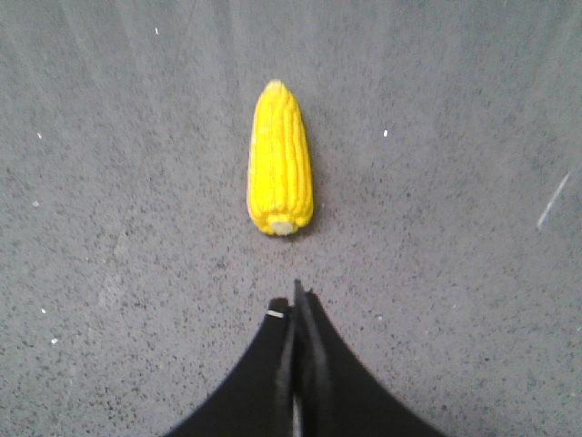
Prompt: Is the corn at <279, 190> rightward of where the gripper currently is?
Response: no

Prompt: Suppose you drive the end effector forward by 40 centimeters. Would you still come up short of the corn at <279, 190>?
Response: no

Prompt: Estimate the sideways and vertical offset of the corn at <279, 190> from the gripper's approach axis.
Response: 1.1 centimeters to the left and 3.3 centimeters down

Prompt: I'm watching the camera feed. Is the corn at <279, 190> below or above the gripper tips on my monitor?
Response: above

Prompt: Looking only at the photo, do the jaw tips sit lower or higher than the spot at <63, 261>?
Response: lower

